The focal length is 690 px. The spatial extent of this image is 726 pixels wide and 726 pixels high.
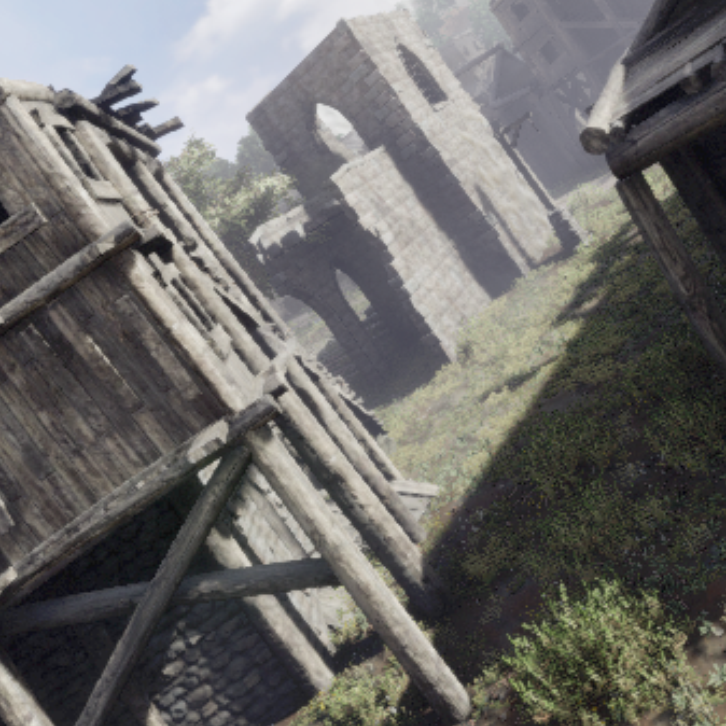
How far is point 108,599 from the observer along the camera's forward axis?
9.34 metres

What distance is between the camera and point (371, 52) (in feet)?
78.1

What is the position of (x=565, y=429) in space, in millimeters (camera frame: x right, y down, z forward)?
(3542, 1062, 13006)

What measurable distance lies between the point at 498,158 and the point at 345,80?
7.49 m

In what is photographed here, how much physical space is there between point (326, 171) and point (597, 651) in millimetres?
21580

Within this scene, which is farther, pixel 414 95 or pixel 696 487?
pixel 414 95

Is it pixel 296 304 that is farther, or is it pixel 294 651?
pixel 296 304

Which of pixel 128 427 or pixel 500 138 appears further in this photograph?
pixel 500 138

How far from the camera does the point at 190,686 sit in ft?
38.5

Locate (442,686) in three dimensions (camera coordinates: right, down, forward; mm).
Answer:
(915, 3850, 9304)

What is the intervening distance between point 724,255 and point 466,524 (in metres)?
6.48

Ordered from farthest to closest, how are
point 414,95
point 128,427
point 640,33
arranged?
point 414,95 → point 640,33 → point 128,427

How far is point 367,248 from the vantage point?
26893mm

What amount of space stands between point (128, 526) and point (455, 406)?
10.4 m

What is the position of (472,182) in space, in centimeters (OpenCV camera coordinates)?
(403, -686, 2539)

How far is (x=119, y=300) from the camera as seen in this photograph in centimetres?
858

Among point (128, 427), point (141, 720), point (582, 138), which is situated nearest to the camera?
point (128, 427)

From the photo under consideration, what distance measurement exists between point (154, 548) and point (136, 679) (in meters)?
2.10

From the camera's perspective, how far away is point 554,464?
12693mm

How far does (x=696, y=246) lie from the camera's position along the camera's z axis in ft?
61.4

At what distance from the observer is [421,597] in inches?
453

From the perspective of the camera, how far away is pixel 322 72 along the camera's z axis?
80.7 feet

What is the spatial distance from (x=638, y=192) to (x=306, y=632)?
28.4 feet
